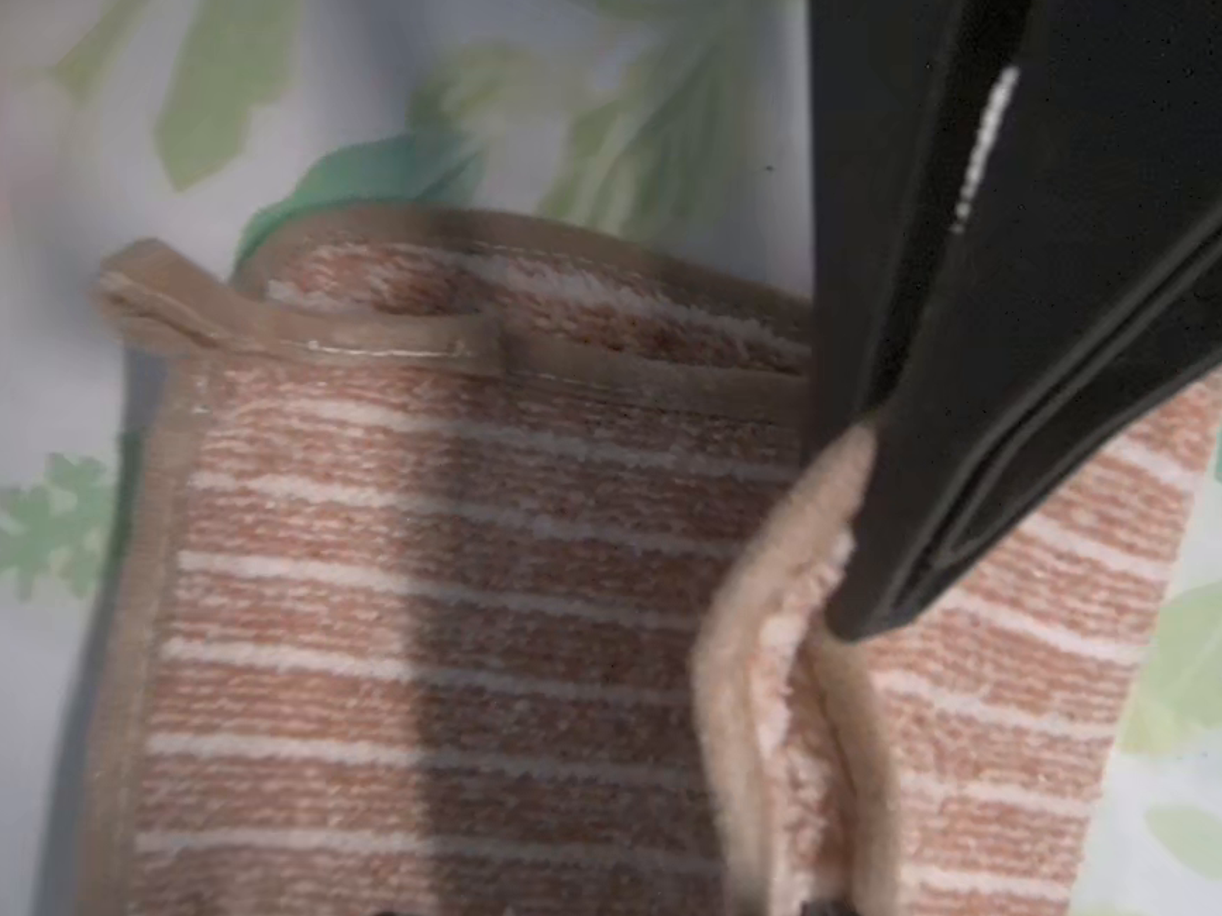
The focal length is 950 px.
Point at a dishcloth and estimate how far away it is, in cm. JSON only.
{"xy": [477, 451], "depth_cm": 15.3}
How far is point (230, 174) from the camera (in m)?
0.156
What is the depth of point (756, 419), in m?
0.157
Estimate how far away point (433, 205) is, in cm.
15.5
